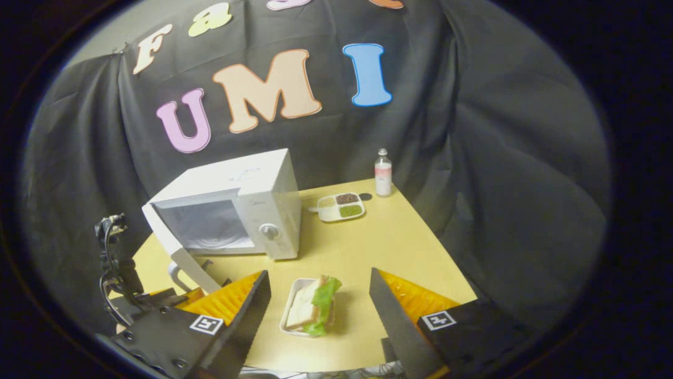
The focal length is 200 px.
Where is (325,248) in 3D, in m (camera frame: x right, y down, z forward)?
(-0.029, 0.189, 0.534)

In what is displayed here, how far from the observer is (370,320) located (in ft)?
1.02

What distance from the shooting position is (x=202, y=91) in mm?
554

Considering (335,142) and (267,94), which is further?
(335,142)

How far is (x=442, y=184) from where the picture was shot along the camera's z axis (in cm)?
91.9

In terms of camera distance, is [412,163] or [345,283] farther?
[412,163]

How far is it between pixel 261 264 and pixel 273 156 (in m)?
0.37

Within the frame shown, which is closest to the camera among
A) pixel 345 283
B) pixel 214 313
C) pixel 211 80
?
pixel 214 313

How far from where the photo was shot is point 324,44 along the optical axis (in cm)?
52.7

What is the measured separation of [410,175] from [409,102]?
0.38 meters

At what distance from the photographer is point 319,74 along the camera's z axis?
59.8 cm

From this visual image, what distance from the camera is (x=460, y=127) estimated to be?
72.5 cm

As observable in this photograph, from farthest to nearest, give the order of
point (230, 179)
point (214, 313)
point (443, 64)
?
1. point (443, 64)
2. point (230, 179)
3. point (214, 313)

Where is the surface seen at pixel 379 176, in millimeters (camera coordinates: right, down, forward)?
(154, -53, 695)

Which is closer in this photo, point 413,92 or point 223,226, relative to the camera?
point 223,226

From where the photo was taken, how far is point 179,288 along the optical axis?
0.38 meters

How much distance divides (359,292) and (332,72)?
77.5 cm

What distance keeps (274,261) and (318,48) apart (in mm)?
816

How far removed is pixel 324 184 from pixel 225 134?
0.49m

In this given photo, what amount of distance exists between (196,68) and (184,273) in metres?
0.89

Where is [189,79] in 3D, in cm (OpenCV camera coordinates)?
(-58.3, -52.7, 50.8)

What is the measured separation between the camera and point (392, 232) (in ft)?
1.81

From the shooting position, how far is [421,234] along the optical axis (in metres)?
0.52
